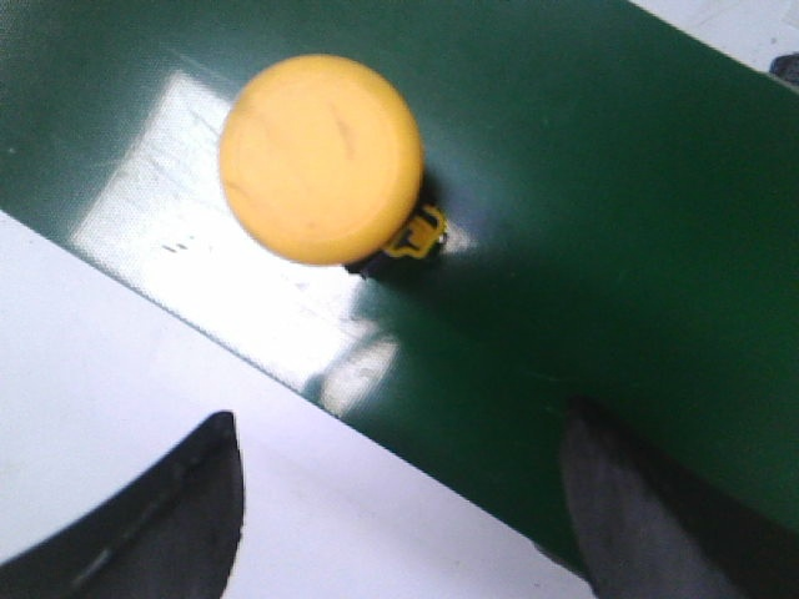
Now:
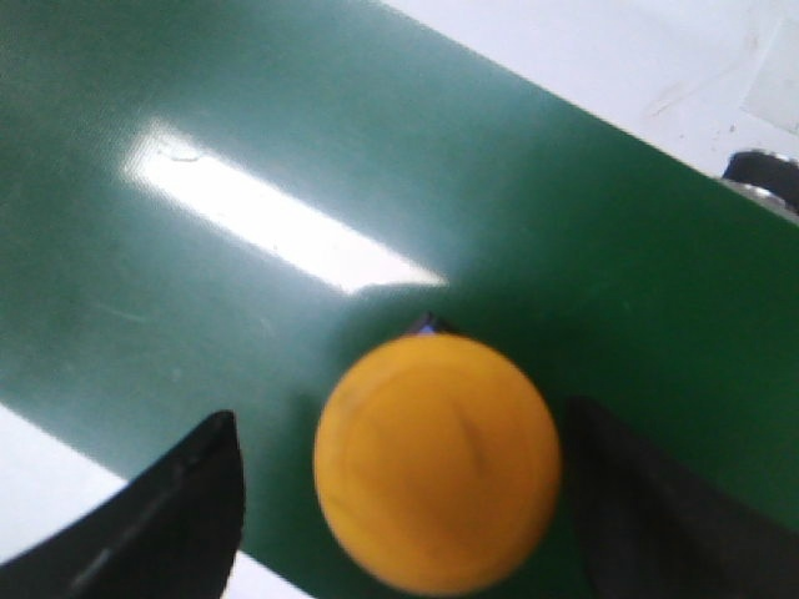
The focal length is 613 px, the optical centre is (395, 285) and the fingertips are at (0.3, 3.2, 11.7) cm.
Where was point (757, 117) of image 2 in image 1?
[797, 28]
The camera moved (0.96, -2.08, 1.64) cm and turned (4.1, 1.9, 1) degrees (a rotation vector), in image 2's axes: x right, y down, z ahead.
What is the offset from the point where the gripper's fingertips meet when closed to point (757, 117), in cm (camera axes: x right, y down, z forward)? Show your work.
Match in image 1: (797, 28)
Lens distortion: small
With the camera's turn undone = (797, 28) rotated by (-4.1, -1.9, -1) degrees = (754, 76)
Disparity in y = 76 - 117 = -41 px
Pixels from centre = 76 - 285 = -209 px
Depth = (focal length * move down - pixels from centre * move ahead) / disparity = (613 * (-2.08) - (-209) * 1.64) / (-41) = (-1275.04 - (-342.76)) / (-41) = -932.28 / (-41) = 22.7 cm
Right of the camera ~ 13.2 cm
Down from the camera ~ -6.1 cm
From the fingertips = (right, down, depth) - fingertips = (13.2, -6.1, 22.7) - (0.3, 3.2, 11.7) = (12.9, -9.3, 11.0) cm
Between the fingers? no
